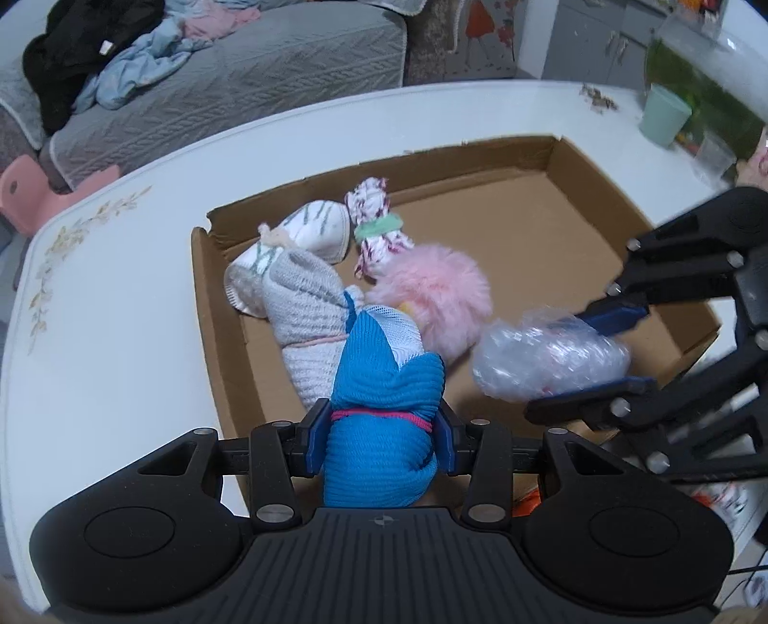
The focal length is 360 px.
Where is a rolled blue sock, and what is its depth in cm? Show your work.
Position in the image: (384, 379)
Edges: (332, 405), (436, 414)
Apparent size = sqrt((436 - 332)^2 + (414 - 405)^2) = 104 px
True size: about 3.9 cm
Distance = focal length * true size / apparent size = 360 * 3.9 / 104 = 13.5 cm
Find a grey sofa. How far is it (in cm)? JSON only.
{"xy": [288, 63], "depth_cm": 76.3}
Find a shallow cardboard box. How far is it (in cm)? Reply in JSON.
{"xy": [216, 336], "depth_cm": 17.8}
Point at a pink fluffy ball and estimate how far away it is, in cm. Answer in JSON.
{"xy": [432, 298], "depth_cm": 17.6}
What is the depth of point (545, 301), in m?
0.237
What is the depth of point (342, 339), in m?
0.179
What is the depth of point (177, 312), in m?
0.236
